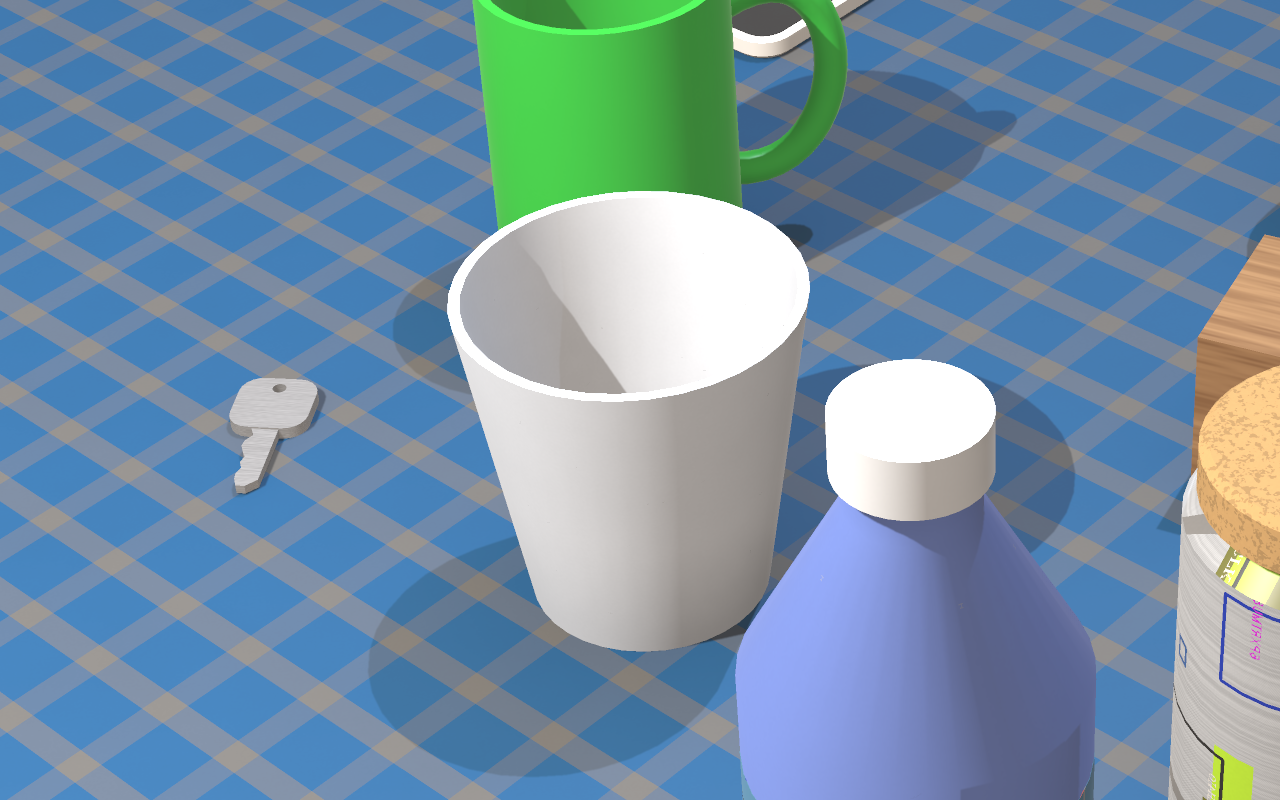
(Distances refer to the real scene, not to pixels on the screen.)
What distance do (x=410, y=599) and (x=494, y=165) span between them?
0.15m

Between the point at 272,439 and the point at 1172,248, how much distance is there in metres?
0.27

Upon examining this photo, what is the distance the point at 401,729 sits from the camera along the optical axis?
79.5cm

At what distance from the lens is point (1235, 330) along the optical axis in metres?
0.82

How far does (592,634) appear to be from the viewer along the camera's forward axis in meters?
0.81

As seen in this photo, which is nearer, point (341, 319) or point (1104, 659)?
point (1104, 659)

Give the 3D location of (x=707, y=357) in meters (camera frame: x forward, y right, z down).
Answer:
(0.832, 0.018, -0.011)

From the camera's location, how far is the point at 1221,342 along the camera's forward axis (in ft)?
2.68

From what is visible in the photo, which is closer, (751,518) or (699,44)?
(751,518)

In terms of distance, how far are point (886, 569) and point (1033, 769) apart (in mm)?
47

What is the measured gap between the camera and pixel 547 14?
932 millimetres

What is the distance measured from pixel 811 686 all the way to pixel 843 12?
1.697 ft

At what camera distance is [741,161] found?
0.94 metres

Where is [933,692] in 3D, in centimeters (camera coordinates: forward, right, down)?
(56.5, 5.2, 5.2)

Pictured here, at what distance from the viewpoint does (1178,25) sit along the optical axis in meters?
1.04

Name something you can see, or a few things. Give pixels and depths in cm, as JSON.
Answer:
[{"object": "bottle", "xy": [915, 621], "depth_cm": 56.3}, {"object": "mug", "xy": [634, 99], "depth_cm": 87.5}]

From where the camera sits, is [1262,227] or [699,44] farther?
[1262,227]

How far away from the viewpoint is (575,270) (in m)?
0.82
